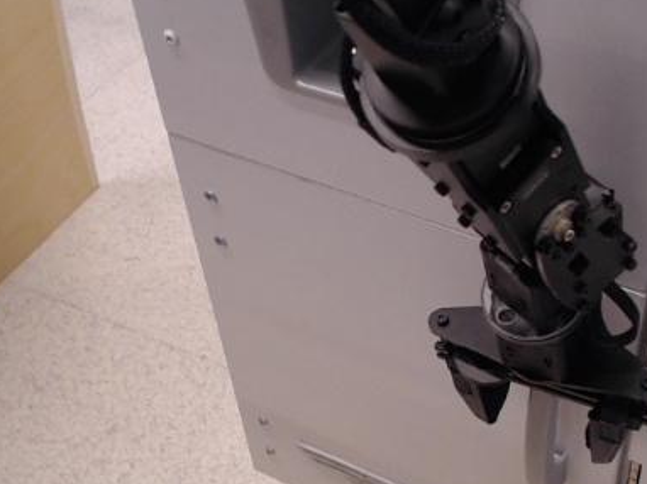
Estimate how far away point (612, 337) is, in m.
0.42
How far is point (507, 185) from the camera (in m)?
0.30
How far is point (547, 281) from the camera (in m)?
0.34
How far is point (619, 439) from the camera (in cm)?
43.4
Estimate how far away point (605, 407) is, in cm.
42.5
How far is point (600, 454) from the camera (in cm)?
46.2
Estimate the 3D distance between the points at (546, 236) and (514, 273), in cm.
3.6
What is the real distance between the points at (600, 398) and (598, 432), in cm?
1.6
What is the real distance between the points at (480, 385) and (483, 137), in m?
0.21
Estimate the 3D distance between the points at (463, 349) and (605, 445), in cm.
7.5
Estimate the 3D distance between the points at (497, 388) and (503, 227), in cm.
18.7
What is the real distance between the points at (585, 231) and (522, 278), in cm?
3.1
